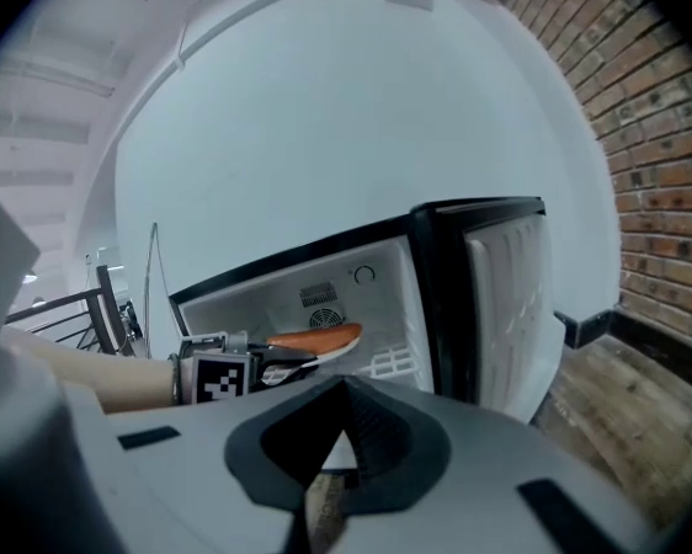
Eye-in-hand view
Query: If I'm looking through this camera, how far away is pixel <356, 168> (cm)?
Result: The camera is 54.3 cm from pixel <356, 168>.
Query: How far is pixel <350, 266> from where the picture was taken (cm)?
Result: It's roughly 42.0 cm from the lens.
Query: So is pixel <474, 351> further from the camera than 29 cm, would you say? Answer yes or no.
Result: No.
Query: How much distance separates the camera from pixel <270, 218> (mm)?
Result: Around 620 mm.
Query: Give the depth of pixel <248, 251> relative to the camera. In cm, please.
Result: The depth is 64.7 cm.
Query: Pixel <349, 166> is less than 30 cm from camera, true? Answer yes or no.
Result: No.
